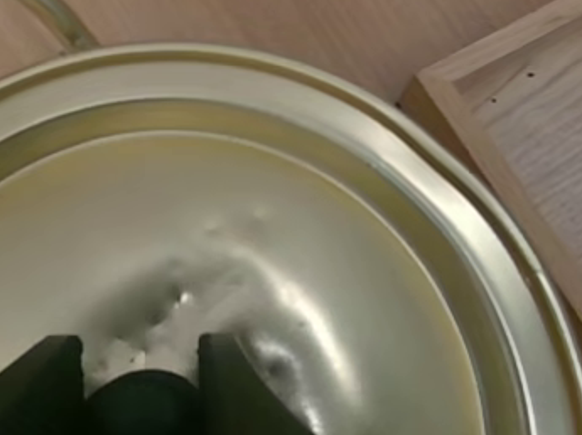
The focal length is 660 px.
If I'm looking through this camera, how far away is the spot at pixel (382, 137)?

5.8 inches

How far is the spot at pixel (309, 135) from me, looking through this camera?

5.8 inches

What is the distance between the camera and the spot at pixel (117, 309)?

5.4 inches

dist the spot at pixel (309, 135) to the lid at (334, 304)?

1.5 inches

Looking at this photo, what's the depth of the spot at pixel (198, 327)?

5.4 inches

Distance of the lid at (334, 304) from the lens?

5.5 inches

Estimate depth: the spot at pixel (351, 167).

5.8 inches

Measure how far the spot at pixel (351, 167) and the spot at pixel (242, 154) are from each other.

1.0 inches

